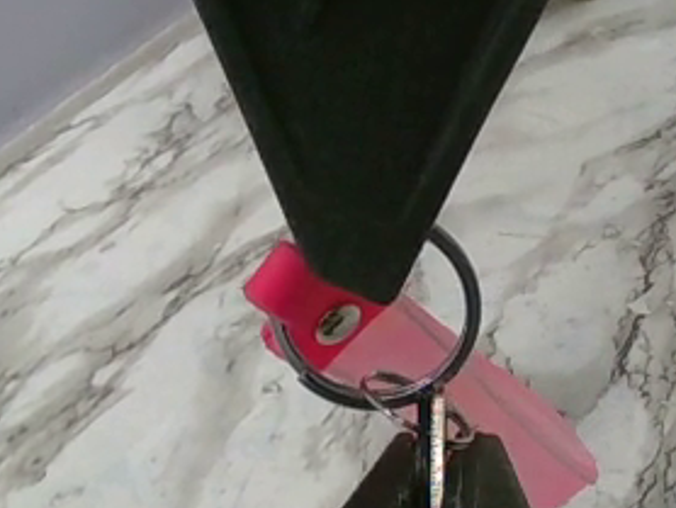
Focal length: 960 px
- What's the range from the camera to the point at (x=258, y=37) in millimeters? Format: JSON
- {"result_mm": 116}
- Next: the point at (x=86, y=57) or the point at (x=239, y=142), which is closer to the camera? Format: JSON
- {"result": "point at (x=239, y=142)"}
- In this picture, how far from the camera is the point at (x=205, y=309) in millimeters? Format: JSON
- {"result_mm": 400}
- Ranking the point at (x=567, y=161) and the point at (x=650, y=1) by distance from the camera, which comes out farther? Format: JSON
- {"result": "point at (x=650, y=1)"}
- How far is the point at (x=57, y=424) from where the picture was taken in millimeters? Format: JSON
- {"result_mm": 375}
- Please give distance of the point at (x=239, y=142) from the point at (x=650, y=1). Answer in millimeters. Format: JSON
- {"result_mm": 220}
- Tell me the distance between the point at (x=205, y=309) and the point at (x=258, y=37). Answer in millimeters. Format: JSON
- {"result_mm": 292}
